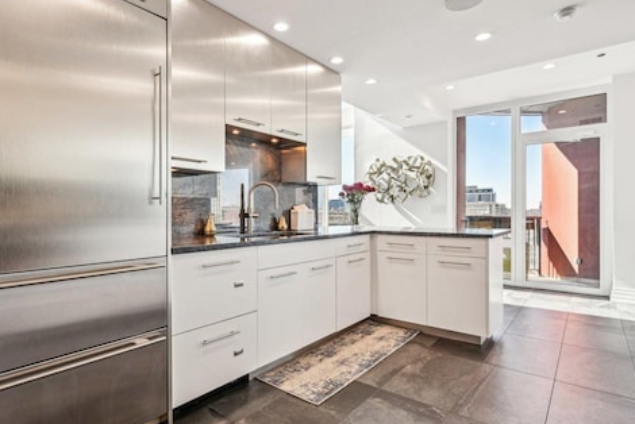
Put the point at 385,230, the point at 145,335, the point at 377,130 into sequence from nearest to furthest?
the point at 145,335
the point at 385,230
the point at 377,130

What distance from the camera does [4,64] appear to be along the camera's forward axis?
1172mm

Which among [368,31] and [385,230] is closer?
[368,31]

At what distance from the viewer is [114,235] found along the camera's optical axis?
1496 mm

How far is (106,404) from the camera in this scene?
148 centimetres

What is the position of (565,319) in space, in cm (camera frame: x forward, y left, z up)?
(377, -236, -103)

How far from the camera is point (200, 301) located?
1.87m

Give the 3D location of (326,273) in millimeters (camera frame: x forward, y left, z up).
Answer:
(2806, -54, -469)

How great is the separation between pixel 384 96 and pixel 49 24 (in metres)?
3.79

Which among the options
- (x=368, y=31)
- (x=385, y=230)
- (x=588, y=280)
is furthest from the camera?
(x=588, y=280)

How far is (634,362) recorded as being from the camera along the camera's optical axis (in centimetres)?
274

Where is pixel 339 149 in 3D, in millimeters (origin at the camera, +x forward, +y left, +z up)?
(3643, -203, 622)

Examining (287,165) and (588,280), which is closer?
(287,165)

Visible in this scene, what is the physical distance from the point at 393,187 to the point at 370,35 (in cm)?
360

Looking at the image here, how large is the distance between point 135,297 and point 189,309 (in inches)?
12.5

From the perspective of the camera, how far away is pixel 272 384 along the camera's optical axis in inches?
87.0

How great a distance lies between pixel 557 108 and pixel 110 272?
5624mm

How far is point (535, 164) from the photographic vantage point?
522 cm

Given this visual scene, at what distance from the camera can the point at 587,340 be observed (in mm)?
3164

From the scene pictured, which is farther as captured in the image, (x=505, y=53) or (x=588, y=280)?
(x=588, y=280)

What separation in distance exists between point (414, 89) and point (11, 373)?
428 cm

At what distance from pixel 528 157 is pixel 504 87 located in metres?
1.09

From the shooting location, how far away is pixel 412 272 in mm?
3212
